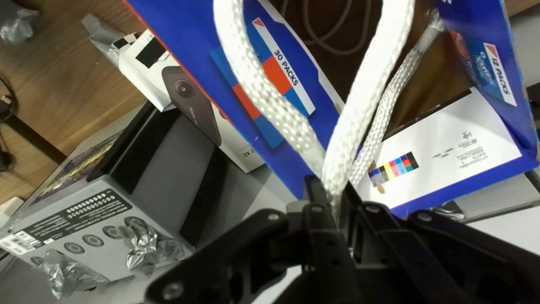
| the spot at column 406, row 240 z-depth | 3.9 inches. |
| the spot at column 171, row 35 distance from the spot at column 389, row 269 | 6.6 inches. |
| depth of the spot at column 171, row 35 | 7.2 inches. |
